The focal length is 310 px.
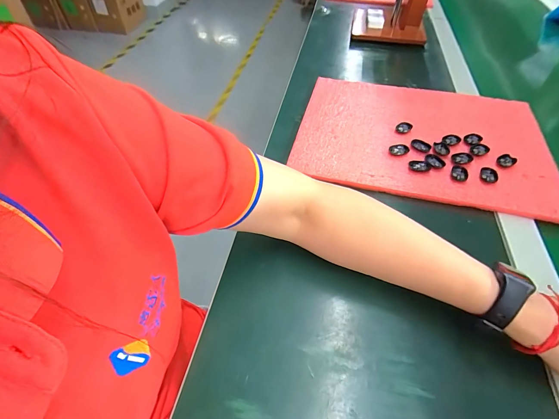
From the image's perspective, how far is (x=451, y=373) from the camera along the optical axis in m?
0.26

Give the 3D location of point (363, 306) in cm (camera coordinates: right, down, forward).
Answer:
(8.0, 9.3, 29.5)

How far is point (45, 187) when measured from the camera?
0.16m

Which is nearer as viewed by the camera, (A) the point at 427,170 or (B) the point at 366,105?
(A) the point at 427,170

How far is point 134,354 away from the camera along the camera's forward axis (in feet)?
0.70

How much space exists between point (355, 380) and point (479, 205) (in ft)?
0.85

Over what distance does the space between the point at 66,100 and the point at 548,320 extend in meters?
0.35

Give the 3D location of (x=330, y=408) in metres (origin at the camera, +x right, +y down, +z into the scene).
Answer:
(0.040, 0.157, 0.244)

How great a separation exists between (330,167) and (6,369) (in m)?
0.36

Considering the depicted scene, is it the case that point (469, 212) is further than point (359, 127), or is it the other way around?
point (359, 127)

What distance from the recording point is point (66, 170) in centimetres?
16.2

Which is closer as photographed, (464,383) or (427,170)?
(464,383)

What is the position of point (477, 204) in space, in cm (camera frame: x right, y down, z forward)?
(23.9, -0.7, 37.3)

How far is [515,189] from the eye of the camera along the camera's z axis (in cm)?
38.4

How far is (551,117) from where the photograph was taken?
820 mm

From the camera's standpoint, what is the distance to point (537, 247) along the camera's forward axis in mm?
373

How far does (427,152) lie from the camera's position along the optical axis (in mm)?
428

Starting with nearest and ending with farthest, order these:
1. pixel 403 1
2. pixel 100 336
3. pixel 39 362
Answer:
pixel 39 362 → pixel 100 336 → pixel 403 1

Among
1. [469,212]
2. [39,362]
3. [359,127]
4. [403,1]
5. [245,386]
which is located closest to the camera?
[39,362]

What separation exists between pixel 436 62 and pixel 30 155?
77.7 cm

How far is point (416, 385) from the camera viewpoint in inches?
10.01

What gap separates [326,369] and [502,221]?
28.4cm

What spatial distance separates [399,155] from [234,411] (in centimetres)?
35.8
